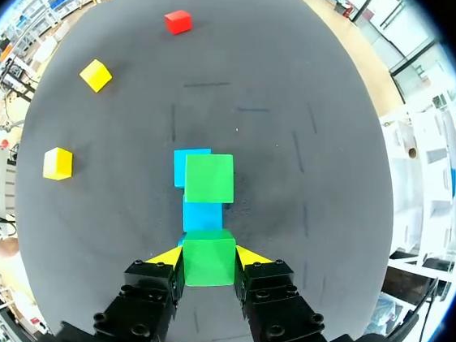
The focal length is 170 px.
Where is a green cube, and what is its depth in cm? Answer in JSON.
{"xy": [208, 171], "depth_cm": 10.3}
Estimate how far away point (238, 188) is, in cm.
16.0
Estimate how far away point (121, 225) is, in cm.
15.3
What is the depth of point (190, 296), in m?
0.15
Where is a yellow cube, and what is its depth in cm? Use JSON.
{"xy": [95, 74], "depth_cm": 13.9}
